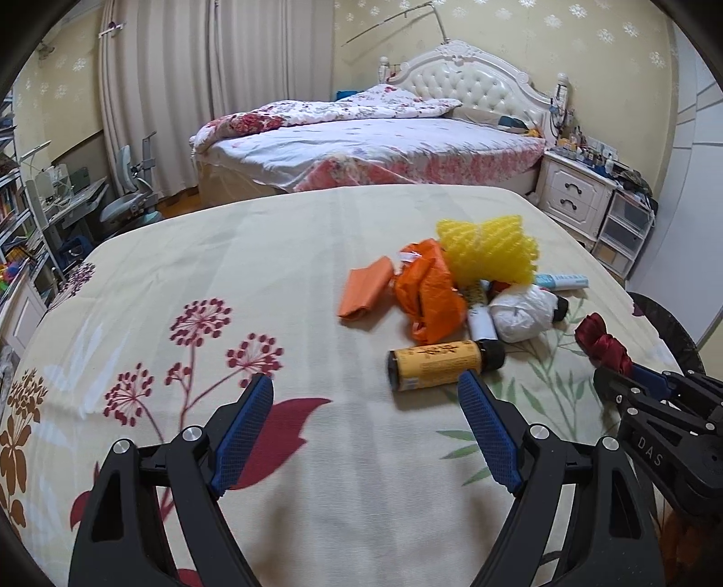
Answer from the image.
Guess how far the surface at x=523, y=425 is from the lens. 0.071 meters.
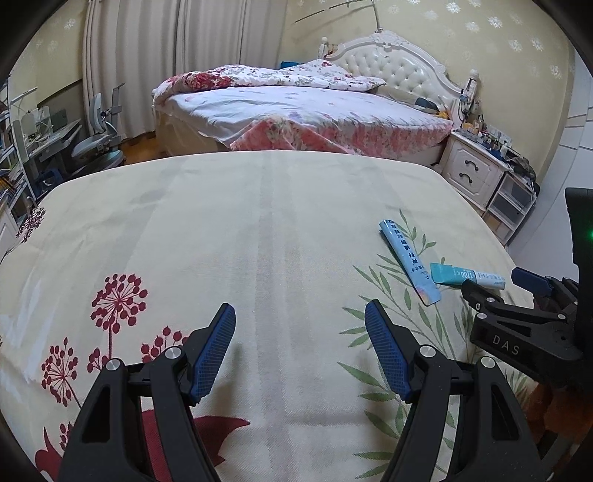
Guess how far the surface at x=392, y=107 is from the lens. 1.073 meters.
